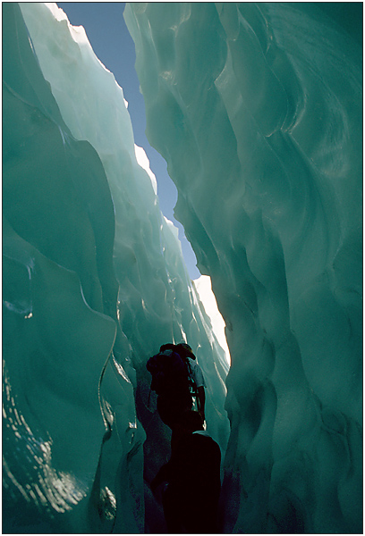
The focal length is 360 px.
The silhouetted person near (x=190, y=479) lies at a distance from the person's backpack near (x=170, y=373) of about 0.76 m.
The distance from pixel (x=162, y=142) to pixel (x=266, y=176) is 1.29 m.
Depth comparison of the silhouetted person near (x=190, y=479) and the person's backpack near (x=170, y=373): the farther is the person's backpack.
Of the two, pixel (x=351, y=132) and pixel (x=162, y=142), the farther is pixel (x=162, y=142).
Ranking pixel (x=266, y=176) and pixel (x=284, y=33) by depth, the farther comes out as pixel (x=266, y=176).
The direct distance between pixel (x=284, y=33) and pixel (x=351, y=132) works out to 0.63 m.
